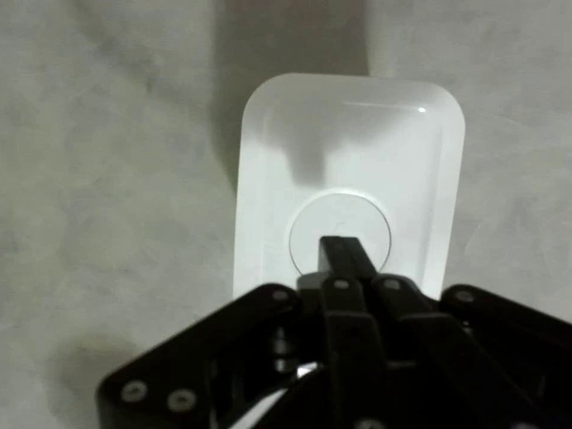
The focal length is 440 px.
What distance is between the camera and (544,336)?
4.18 inches

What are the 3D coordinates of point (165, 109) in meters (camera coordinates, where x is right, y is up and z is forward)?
(-0.102, 0.088, 0.366)

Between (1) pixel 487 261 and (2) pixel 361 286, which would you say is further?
(1) pixel 487 261

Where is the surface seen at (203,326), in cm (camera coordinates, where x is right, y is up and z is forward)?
(-2.0, -2.7, 10.5)

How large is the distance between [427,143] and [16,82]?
13.40 inches

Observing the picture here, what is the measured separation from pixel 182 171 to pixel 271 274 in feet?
0.616

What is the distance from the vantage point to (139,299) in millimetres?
402

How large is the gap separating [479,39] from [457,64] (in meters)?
0.024

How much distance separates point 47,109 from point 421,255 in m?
0.326

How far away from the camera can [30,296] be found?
402 millimetres

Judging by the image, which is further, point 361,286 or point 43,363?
point 43,363

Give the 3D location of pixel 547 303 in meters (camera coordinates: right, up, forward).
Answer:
(0.233, -0.080, 0.403)

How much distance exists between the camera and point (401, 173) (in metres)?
0.212

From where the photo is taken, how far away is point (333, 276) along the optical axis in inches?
5.29

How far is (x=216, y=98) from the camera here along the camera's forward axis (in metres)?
0.364

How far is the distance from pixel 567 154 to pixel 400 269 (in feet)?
0.800

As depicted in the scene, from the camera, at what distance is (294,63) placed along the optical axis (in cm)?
35.8

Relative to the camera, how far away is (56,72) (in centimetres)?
35.9

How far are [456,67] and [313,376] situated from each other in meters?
0.334

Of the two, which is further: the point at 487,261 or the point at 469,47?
the point at 487,261

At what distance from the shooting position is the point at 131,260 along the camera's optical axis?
1.293 ft

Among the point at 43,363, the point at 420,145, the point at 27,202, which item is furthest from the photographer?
the point at 43,363

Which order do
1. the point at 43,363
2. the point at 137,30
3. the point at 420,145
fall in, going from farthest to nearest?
the point at 43,363, the point at 137,30, the point at 420,145
